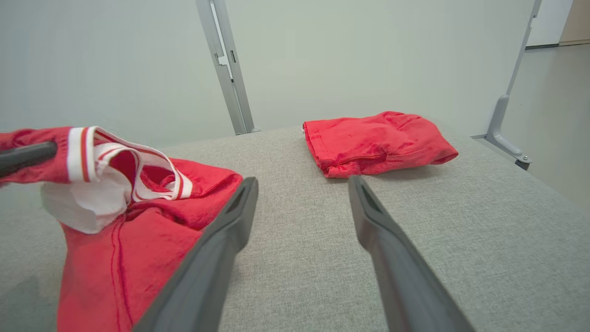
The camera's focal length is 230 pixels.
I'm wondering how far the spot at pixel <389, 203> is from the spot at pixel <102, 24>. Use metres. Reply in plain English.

A straight line from the spot at pixel <102, 24> to the spot at pixel <389, 203> would be 0.765 m long.

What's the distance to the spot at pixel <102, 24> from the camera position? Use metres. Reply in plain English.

The estimated depth of the spot at pixel <102, 24> from the camera is 0.545 m.

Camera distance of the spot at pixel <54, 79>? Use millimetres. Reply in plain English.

Seen from the camera, the spot at pixel <54, 79> lies at a depth of 604 mm.

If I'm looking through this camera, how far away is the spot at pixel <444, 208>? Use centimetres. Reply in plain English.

The z-distance from the camera to the spot at pixel <444, 208> is 24.5 cm.

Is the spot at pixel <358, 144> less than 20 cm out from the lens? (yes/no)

no

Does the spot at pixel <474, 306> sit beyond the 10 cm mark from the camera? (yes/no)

yes

